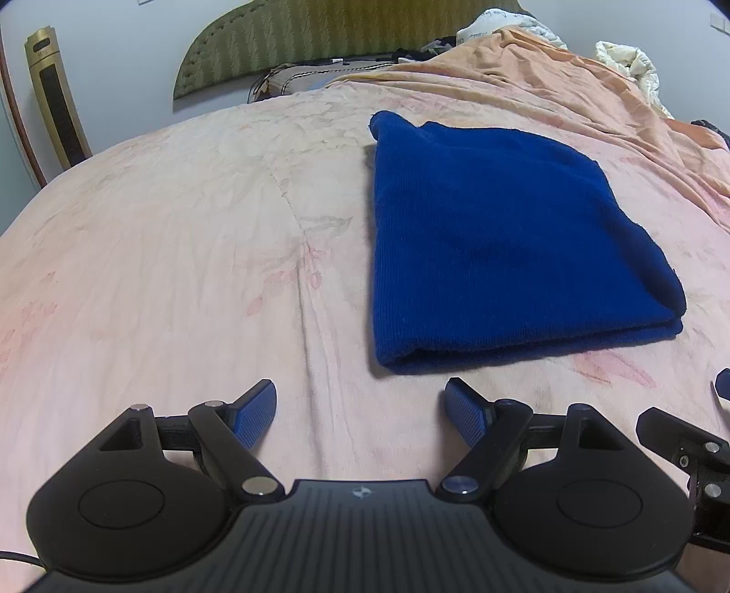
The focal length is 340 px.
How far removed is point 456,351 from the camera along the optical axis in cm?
15.1

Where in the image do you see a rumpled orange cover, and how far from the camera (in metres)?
(570, 87), 0.480 metres

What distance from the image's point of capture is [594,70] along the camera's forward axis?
463 mm

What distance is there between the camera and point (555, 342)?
0.160 meters

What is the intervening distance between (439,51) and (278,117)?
0.820m

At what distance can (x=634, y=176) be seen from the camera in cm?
28.6

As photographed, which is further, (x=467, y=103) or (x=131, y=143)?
(x=131, y=143)

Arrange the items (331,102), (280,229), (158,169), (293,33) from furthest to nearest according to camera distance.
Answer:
(293,33)
(331,102)
(158,169)
(280,229)

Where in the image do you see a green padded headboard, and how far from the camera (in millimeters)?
(292, 46), 1077 millimeters

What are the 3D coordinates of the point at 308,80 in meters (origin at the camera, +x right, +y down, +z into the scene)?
(-0.157, -0.653, 0.845)

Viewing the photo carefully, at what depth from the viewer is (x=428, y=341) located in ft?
0.488

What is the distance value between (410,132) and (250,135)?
0.844 ft

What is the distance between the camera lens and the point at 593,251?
179 mm

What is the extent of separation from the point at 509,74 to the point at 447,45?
551mm

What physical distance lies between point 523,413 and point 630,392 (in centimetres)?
10.5

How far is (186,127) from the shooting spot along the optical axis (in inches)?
20.19

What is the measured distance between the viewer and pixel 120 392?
155mm

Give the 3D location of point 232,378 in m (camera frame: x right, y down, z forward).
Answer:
(-0.066, 0.039, 0.163)

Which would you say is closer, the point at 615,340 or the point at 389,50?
the point at 615,340
